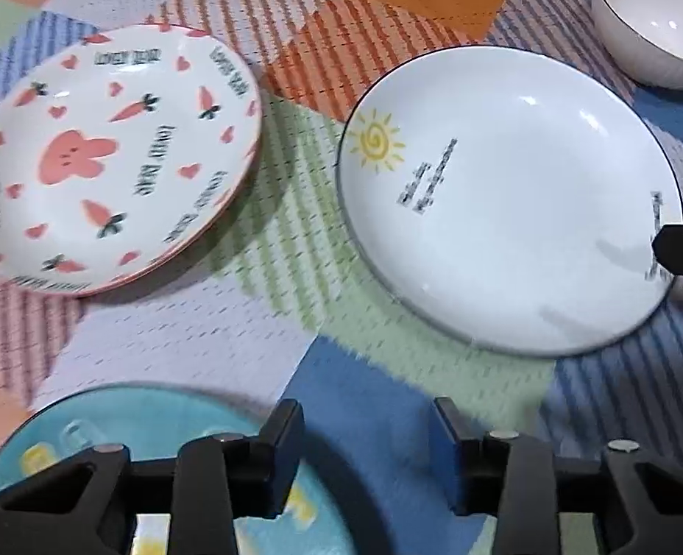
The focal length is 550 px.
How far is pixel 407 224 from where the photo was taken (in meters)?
0.296

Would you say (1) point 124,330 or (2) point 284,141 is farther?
(2) point 284,141

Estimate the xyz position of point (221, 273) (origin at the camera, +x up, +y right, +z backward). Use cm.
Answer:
(0.2, -6.4, -29.2)

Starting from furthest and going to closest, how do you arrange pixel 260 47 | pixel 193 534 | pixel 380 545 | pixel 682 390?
pixel 260 47
pixel 682 390
pixel 380 545
pixel 193 534

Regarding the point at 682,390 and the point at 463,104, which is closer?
the point at 682,390

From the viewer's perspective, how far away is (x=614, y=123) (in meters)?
0.303

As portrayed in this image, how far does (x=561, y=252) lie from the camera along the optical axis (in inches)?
11.18

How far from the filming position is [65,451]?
0.770 feet

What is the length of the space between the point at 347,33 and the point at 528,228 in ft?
0.627

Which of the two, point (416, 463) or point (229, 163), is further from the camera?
point (229, 163)

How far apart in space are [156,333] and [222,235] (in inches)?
2.57

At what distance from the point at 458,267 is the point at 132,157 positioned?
0.204 meters

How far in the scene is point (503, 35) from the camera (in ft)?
1.195

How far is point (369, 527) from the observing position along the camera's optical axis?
238mm

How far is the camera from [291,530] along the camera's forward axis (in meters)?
0.225

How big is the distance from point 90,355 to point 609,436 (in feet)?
0.912

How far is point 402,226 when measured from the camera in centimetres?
29.4

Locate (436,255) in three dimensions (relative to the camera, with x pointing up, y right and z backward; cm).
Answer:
(1.2, 5.0, -28.7)

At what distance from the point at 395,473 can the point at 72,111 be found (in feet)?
1.000

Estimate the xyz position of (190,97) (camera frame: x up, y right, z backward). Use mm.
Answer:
(115, -97, -331)

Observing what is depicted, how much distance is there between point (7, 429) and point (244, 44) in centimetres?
29.4

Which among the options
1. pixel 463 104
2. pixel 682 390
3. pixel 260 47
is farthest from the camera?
pixel 260 47

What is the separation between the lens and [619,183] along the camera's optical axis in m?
0.298
